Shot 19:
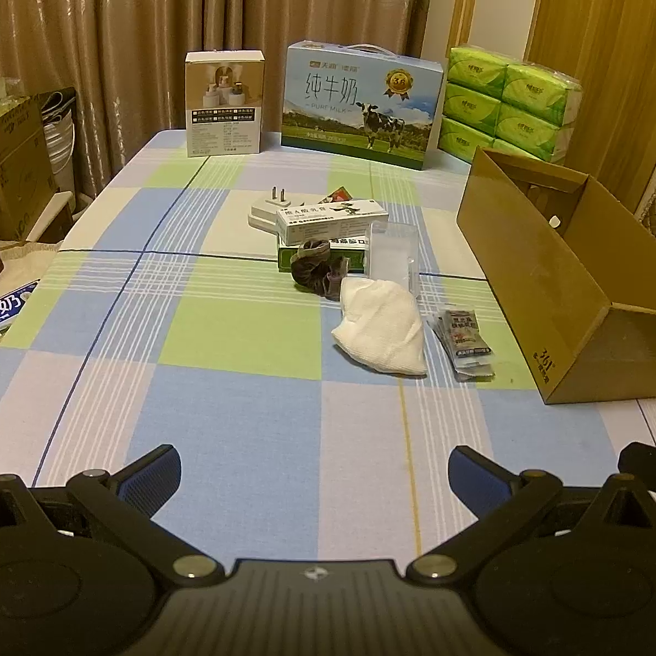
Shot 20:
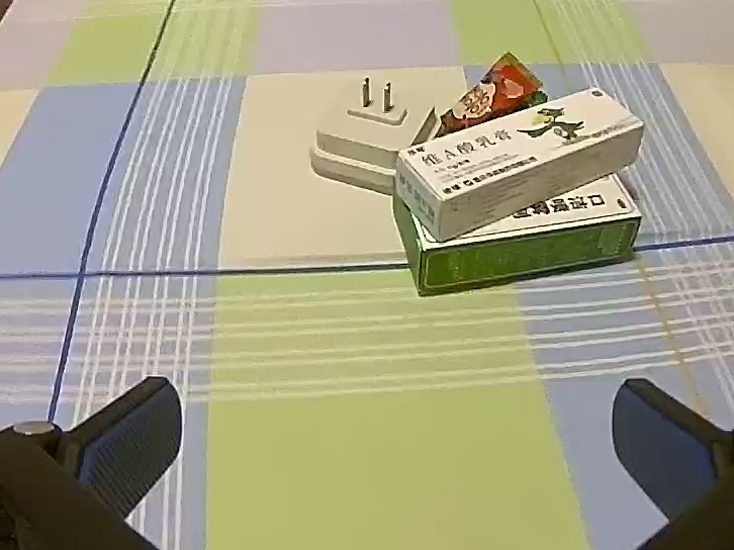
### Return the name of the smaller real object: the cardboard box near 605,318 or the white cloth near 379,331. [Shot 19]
The white cloth.

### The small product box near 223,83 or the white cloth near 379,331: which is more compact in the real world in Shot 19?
The white cloth.

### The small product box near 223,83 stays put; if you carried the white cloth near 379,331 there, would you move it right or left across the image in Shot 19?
Left.

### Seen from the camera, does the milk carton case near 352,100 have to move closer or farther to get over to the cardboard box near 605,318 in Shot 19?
Closer.

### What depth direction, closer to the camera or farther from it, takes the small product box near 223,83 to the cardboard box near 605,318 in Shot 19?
Closer.

